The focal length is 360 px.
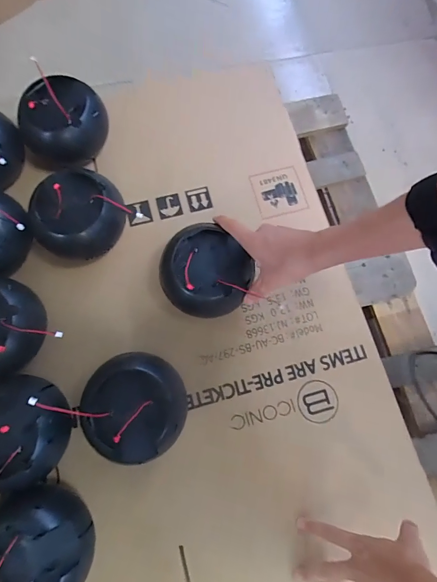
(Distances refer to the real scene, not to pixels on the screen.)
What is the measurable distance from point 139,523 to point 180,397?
0.599 ft

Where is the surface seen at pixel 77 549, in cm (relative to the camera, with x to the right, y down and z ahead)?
(-15.8, 28.6, 41.4)

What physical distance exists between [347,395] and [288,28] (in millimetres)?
1024

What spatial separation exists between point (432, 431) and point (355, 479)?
216 mm

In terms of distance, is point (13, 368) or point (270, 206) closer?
point (13, 368)

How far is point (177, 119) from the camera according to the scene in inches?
23.80

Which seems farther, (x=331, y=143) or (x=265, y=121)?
(x=331, y=143)

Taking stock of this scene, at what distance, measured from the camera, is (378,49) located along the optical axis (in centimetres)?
92.6

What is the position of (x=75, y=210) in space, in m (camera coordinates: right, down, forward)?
(-0.202, -0.114, 0.497)

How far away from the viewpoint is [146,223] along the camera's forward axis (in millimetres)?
573

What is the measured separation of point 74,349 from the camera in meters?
0.531

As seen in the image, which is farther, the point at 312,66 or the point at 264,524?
the point at 312,66

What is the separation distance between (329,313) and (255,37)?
3.006 ft

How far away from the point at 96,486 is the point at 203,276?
1.017ft

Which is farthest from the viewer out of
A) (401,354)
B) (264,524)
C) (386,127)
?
(386,127)

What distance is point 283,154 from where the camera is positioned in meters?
0.602

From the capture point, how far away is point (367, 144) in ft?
2.869

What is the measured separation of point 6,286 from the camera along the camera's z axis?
463 millimetres

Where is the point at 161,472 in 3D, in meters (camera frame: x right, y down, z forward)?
(-0.080, 0.249, 0.511)

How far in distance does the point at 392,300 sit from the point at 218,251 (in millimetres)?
397

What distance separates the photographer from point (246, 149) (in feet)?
1.984

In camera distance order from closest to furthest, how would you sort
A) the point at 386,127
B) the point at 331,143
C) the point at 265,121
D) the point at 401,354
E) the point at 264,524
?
the point at 264,524
the point at 265,121
the point at 401,354
the point at 331,143
the point at 386,127

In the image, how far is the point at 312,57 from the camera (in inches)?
36.49
